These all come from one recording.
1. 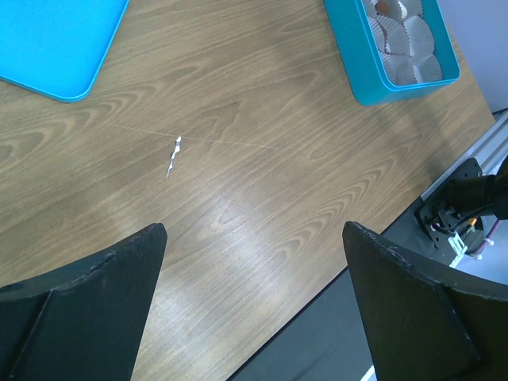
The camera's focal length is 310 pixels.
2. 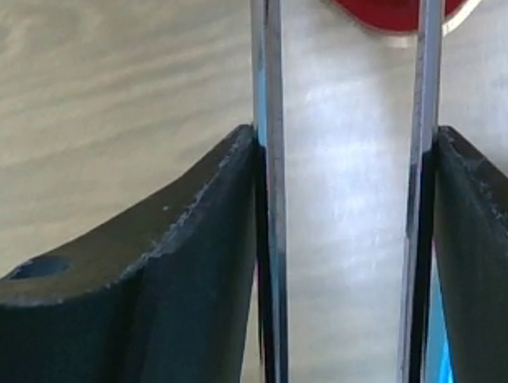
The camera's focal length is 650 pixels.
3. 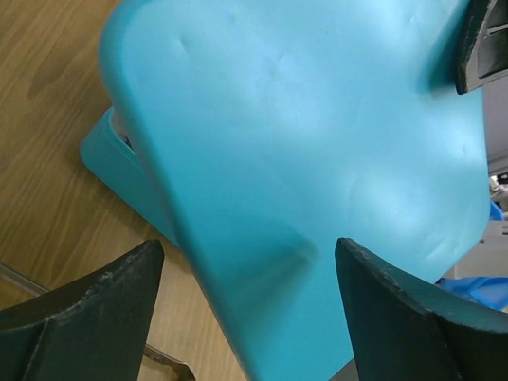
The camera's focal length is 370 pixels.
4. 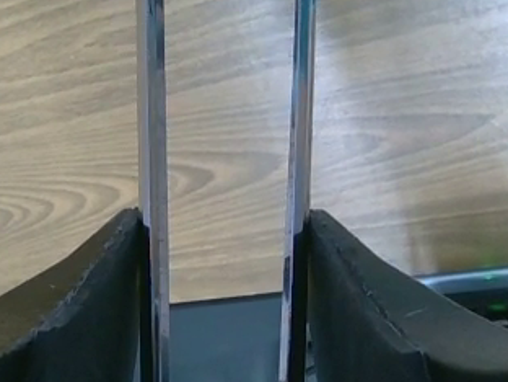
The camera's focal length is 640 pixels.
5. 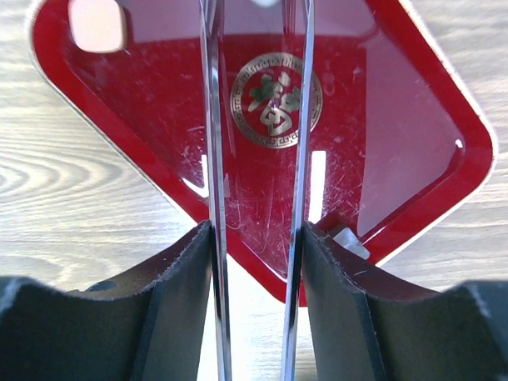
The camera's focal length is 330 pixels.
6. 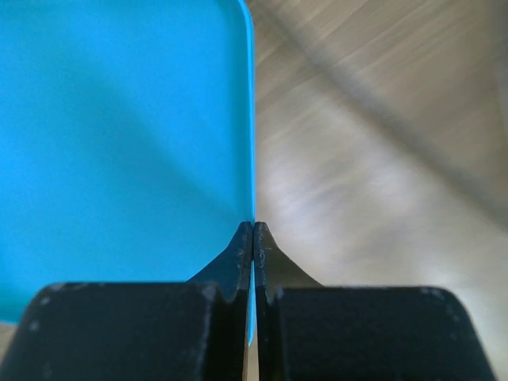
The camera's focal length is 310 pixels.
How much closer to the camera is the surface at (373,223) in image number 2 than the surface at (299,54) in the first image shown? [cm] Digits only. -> 15.7
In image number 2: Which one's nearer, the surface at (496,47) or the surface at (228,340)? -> surface at (228,340)
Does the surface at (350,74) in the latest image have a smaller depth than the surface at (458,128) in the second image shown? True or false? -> true
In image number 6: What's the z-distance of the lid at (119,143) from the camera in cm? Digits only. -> 18.3
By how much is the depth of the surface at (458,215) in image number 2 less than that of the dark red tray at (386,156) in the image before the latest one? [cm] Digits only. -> 9.1
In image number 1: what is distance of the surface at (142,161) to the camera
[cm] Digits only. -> 32.0
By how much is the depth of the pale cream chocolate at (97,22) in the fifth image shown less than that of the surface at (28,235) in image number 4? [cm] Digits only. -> 17.5
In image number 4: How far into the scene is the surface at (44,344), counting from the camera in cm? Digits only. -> 6.9
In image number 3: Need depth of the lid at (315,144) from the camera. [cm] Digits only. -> 14.9
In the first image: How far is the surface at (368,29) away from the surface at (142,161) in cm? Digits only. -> 34.6
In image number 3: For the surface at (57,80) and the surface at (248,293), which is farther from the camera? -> surface at (57,80)
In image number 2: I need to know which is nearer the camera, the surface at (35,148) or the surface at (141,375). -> surface at (141,375)
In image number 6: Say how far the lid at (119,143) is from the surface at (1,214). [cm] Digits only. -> 9.2
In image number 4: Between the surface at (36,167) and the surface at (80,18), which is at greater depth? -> surface at (36,167)
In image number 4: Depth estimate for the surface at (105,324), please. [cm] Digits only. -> 9.4
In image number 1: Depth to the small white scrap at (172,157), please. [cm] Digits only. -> 33.5
